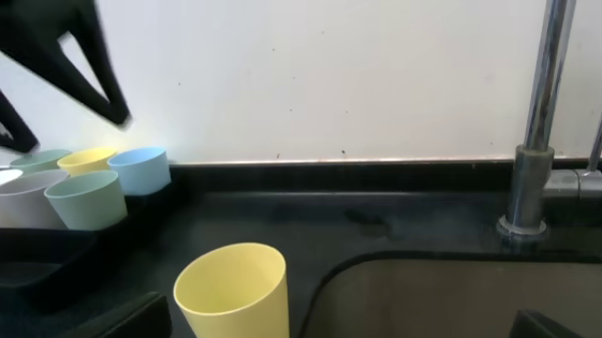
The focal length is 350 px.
| left or right the yellow cup at (235,312) | left |
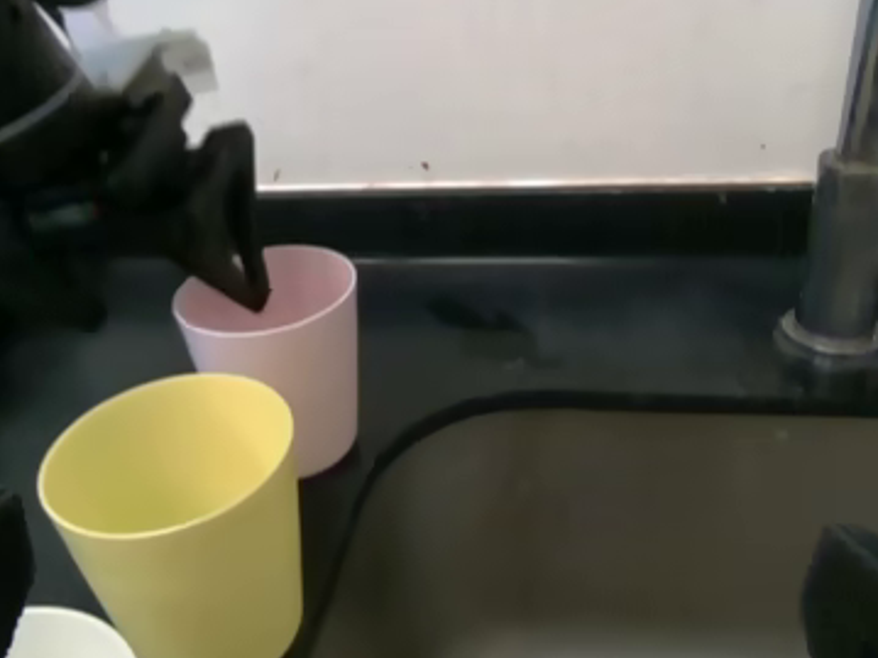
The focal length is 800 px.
| left or right the pink cup at (299,348) | left |
